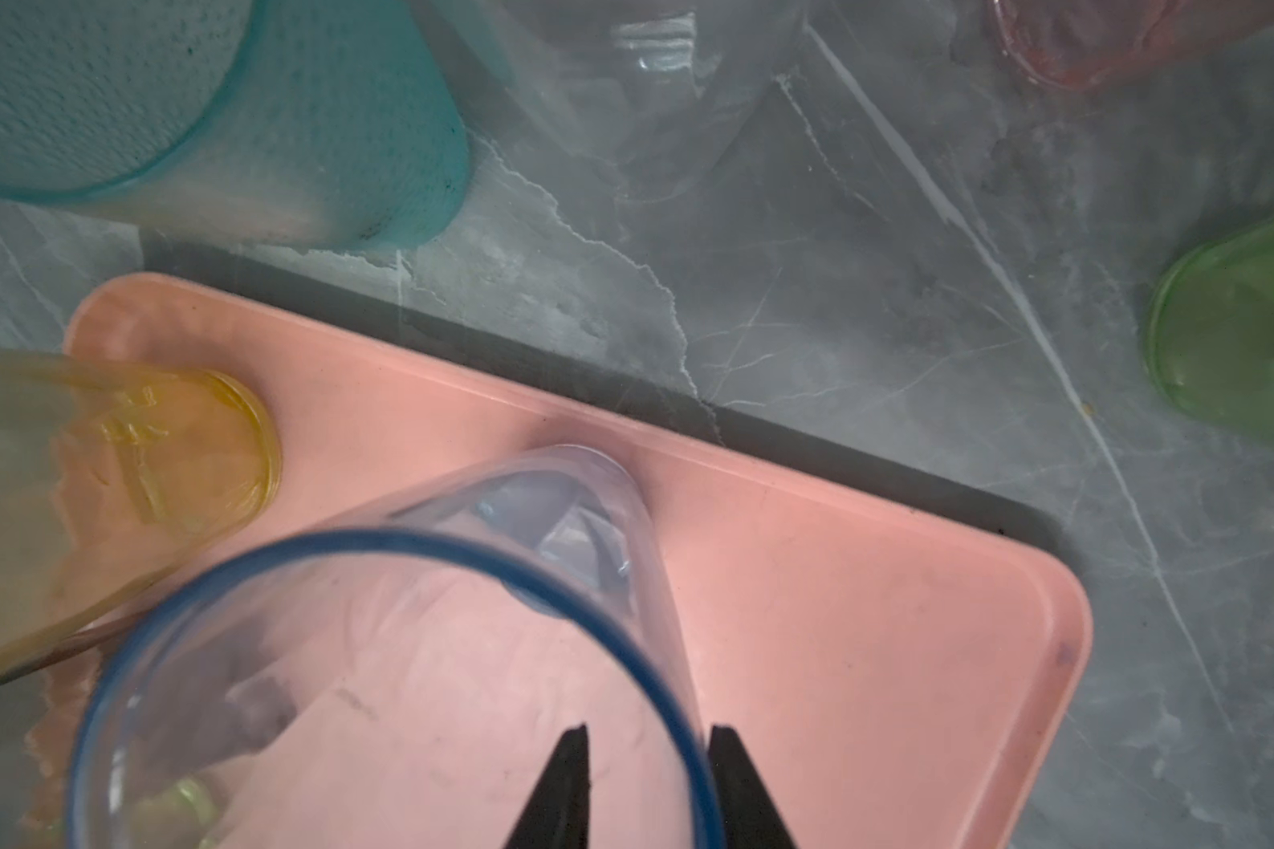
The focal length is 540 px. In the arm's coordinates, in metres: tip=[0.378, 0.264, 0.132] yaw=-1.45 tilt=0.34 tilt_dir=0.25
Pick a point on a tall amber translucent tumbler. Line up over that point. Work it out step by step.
Tall amber translucent tumbler: at (40, 479)
Going straight down, the gripper lands at: (650, 549)
Error right in the image: about -0.132 m
Error up in the image: about 0.041 m
Image right, in the arm's axes = (cos(yaw), sin(yaw)) = (cos(-1.45), sin(-1.45)) = (0.121, -0.993)
Image up, in the arm's axes = (-sin(yaw), cos(yaw)) = (0.993, 0.121)
Move = error right * image right + error up * image up = -0.132 * (0.121, -0.993) + 0.041 * (0.993, 0.121) = (0.025, 0.136) m
Goal = tip + move = (0.378, 0.264) + (0.025, 0.136) = (0.403, 0.400) m
Distance to move = sqrt(0.025^2 + 0.136^2) = 0.138 m
Lined up before the move (within 0.02 m)? 0.138 >= 0.02, so no
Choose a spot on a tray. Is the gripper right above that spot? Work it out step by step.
Tray: at (891, 636)
Going straight down, the gripper lands at: (650, 549)
Error right in the image: about 0.092 m
Error up in the image: about -0.032 m
Image right, in the arm's axes = (cos(yaw), sin(yaw)) = (cos(-1.45), sin(-1.45)) = (0.121, -0.993)
Image up, in the arm's axes = (-sin(yaw), cos(yaw)) = (0.993, 0.121)
Move = error right * image right + error up * image up = 0.092 * (0.121, -0.993) + (-0.032) * (0.993, 0.121) = (-0.021, -0.095) m
Goal = tip + move = (0.378, 0.264) + (-0.021, -0.095) = (0.357, 0.169) m
Distance to move = sqrt((-0.021)^2 + (-0.095)^2) = 0.097 m
Lined up (within 0.02 m)? 0.097 >= 0.02, so no
